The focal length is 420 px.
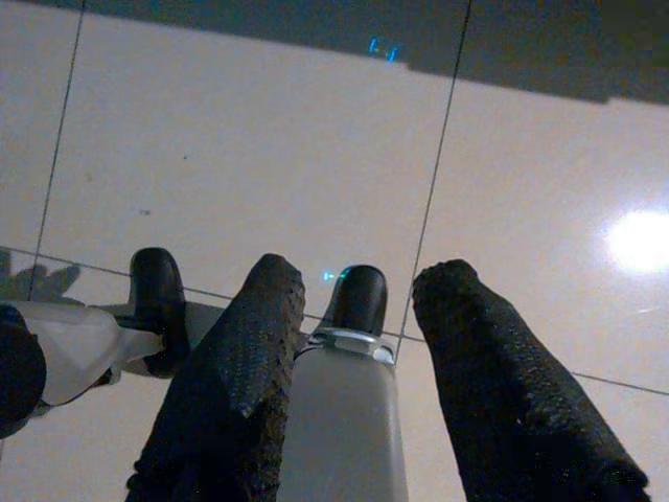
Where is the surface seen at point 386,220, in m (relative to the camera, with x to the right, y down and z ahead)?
(0.072, -0.036, 0.596)

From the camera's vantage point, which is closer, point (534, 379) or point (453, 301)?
point (534, 379)

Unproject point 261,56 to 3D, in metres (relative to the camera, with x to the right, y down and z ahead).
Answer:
(-0.109, -0.276, 0.610)

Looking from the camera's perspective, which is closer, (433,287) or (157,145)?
(433,287)

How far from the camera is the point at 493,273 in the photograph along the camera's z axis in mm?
586

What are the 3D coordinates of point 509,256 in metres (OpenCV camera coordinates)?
(0.243, 0.016, 0.583)

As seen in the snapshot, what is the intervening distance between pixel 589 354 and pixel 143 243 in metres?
0.67

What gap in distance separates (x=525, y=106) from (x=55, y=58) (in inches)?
27.80

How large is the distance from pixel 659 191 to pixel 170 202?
690 millimetres

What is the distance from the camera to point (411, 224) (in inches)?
23.35

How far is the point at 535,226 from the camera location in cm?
58.0

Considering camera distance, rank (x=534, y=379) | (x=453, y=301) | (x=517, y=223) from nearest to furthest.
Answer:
(x=534, y=379), (x=453, y=301), (x=517, y=223)

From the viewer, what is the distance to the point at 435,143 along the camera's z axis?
588 mm

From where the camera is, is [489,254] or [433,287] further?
[489,254]

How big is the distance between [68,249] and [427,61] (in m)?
0.61

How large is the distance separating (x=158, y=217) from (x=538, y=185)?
554mm

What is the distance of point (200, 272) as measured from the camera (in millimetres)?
619

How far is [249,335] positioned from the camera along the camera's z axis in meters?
0.07

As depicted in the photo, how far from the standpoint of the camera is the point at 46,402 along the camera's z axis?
1.186ft

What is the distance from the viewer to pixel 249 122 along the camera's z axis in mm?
612

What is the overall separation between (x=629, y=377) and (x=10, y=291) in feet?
3.06

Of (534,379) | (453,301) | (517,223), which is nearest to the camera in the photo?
(534,379)

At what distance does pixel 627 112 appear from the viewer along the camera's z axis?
0.57m
